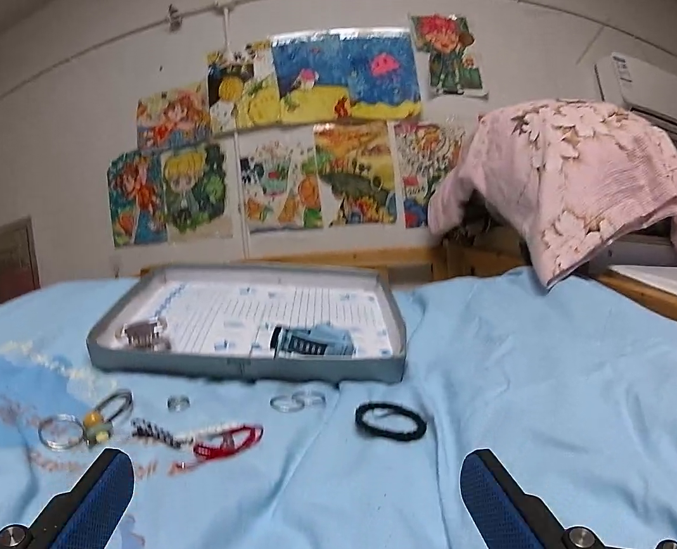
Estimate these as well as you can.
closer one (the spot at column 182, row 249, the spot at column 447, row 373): spot at column 447, row 373
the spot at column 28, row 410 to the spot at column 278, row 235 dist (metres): 1.10
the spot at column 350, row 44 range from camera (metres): 1.24
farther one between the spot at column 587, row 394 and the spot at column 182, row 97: spot at column 182, row 97
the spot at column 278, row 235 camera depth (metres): 1.33
